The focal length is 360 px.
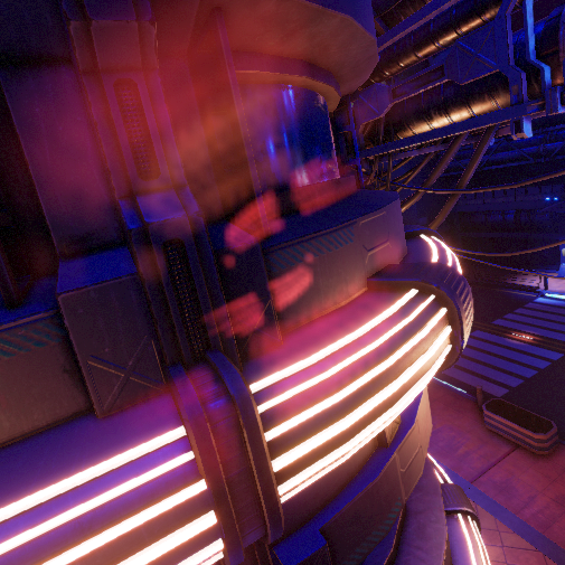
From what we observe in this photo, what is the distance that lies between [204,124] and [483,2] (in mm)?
6173

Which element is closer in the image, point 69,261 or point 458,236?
point 69,261

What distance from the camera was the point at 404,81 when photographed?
7.29 metres

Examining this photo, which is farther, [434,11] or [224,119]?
[434,11]

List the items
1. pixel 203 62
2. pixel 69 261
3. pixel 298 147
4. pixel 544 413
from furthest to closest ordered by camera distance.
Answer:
pixel 544 413 > pixel 298 147 > pixel 203 62 > pixel 69 261

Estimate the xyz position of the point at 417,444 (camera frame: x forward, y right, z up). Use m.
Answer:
(4.10, 1.48, -1.76)

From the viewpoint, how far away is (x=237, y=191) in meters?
2.85

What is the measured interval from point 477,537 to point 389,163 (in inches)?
297

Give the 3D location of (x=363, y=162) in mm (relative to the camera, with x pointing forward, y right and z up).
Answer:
(9013, 2053, 3092)

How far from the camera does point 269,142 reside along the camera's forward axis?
3372 mm

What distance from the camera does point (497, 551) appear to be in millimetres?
10142

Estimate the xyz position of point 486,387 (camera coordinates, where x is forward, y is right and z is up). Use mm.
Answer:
(16839, 9238, -4701)

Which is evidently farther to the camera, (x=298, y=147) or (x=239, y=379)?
(x=298, y=147)

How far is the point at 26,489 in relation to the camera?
1.62 metres

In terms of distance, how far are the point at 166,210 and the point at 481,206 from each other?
1347 inches

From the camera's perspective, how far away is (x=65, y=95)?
219cm

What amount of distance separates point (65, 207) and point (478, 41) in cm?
677

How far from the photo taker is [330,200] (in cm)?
372

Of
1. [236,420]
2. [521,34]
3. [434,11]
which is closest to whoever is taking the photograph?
[236,420]

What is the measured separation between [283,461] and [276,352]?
27.0 inches

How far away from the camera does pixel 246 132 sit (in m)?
2.49

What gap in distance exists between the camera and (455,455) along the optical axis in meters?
13.3

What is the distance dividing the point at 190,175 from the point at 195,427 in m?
1.77
